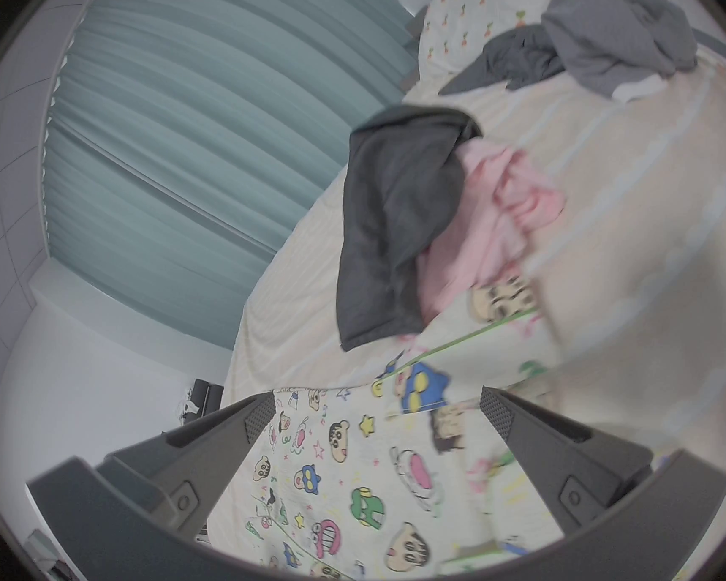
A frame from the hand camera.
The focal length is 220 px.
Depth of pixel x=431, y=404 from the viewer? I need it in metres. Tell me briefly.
0.13m or so.
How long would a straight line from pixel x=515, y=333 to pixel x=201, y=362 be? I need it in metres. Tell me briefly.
2.84m
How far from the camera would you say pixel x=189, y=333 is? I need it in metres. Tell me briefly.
Somewhere near 2.08m.
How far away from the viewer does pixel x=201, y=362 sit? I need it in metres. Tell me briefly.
2.06m or so.
